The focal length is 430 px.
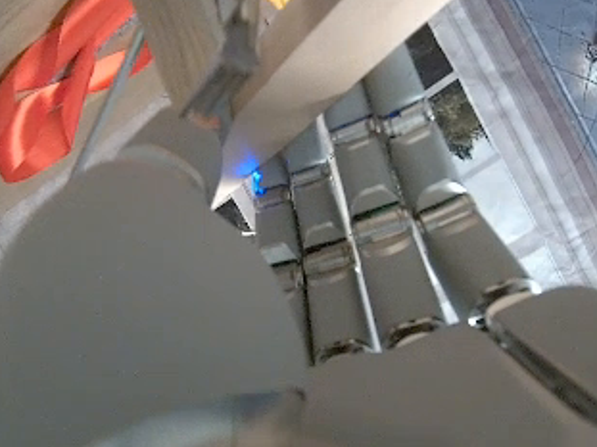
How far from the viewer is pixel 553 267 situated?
2.207ft

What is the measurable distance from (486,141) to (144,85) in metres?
0.480

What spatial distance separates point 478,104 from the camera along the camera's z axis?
64.7cm

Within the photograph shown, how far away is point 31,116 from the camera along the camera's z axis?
384mm

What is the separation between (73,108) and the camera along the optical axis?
0.402 meters

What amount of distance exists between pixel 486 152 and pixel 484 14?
0.174 metres

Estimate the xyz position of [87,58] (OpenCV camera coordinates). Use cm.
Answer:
(-18.3, -13.0, 36.2)

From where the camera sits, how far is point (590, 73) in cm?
64.8

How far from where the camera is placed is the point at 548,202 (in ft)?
2.163

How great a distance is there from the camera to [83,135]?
56.4 centimetres

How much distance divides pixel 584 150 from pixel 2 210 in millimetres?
863

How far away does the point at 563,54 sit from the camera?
64.6 cm

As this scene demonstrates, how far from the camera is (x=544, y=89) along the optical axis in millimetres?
646

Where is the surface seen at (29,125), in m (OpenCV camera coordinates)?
(-0.253, -0.084, 0.387)

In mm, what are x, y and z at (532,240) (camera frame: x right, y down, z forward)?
(343, 26, 667)
